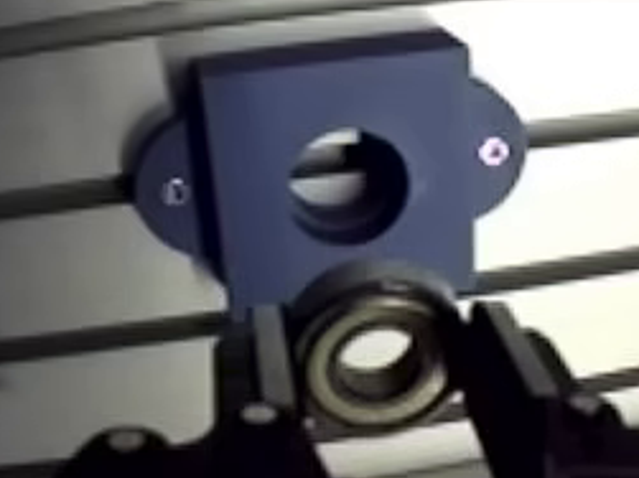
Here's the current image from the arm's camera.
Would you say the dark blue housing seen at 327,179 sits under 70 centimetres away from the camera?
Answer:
yes
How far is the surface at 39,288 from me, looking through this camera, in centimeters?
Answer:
29.6 centimetres
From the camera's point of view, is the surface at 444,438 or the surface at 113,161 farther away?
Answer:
the surface at 444,438
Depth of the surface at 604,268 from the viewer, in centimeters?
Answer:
33.4 centimetres
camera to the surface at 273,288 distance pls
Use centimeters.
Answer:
28.1 centimetres
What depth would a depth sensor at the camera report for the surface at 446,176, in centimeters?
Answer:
27.7 centimetres
